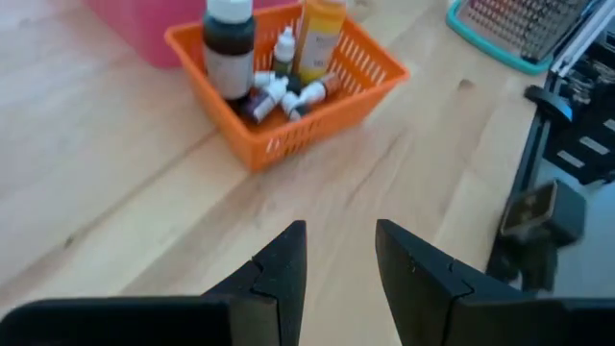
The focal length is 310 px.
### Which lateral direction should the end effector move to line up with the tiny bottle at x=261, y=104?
left

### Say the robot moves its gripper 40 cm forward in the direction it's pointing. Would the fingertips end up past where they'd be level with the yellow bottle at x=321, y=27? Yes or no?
Yes

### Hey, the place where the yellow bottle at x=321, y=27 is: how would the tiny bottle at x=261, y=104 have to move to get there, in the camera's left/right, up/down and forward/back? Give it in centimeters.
4.7 to the right; 5.9 up; 0.4 back

